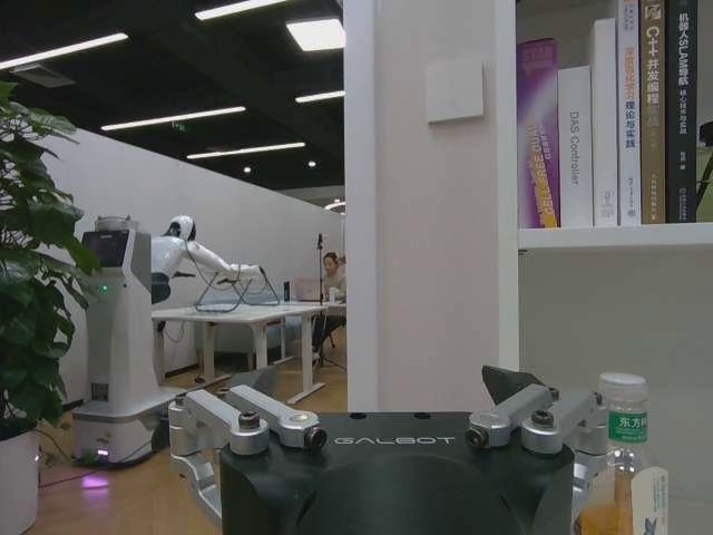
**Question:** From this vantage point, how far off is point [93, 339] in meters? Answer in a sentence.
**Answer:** In this image, the depth of point [93, 339] is roughly 2.32 meters.

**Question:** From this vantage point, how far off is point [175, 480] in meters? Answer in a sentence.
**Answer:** In this image, the depth of point [175, 480] is roughly 2.12 meters.

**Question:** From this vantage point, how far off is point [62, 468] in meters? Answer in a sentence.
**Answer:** In this image, the depth of point [62, 468] is roughly 2.31 meters.

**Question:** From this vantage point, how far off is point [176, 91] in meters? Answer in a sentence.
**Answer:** In this image, the depth of point [176, 91] is roughly 6.44 meters.

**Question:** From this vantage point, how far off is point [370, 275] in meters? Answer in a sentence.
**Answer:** In this image, the depth of point [370, 275] is roughly 0.70 meters.

